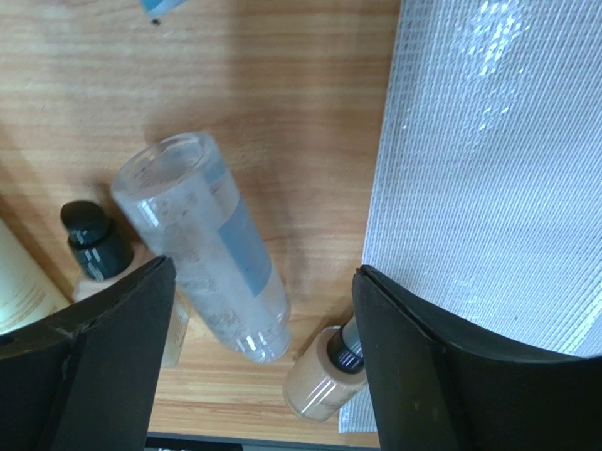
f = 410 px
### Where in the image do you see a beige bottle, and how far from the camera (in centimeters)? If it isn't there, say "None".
(320, 380), 21.7cm

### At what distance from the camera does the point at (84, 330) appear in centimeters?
About 8.1cm

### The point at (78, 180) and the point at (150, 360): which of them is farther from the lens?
The point at (78, 180)

